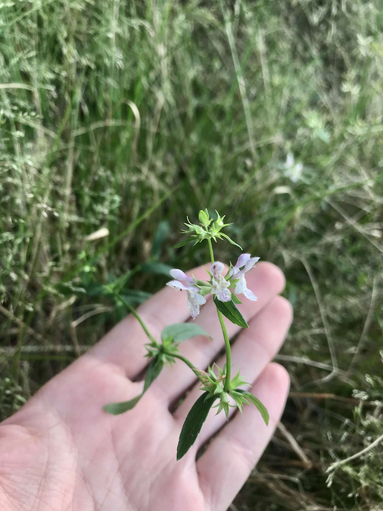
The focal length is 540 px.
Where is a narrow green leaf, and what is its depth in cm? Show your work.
Location: (193, 423)
Endpoints: (176, 459), (208, 392)
Apparent span = √((208 - 176)² + (459 - 392)²) = 74 px
True span ≈ 3.0 cm
Depth = focal length · true span / apparent span = 540 · 3.0 / 74 = 21.9 cm
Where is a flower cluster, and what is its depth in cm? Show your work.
Location: (215, 283)
Endpoints: (167, 285), (258, 259)
Apparent span = √((258 - 167)² + (285 - 259)²) = 95 px
True span ≈ 3.6 cm
Depth = focal length · true span / apparent span = 540 · 3.6 / 95 = 20.5 cm
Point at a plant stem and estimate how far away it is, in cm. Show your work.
Location: (224, 328)
Endpoints: (209, 237), (227, 388)
Apparent span = √((227 - 209)² + (388 - 237)²) = 152 px
True span ≈ 5.9 cm
Depth = focal length · true span / apparent span = 540 · 5.9 / 152 = 21.0 cm
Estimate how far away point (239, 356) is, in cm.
32.6
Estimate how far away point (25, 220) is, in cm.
28.3
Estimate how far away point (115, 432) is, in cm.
29.0
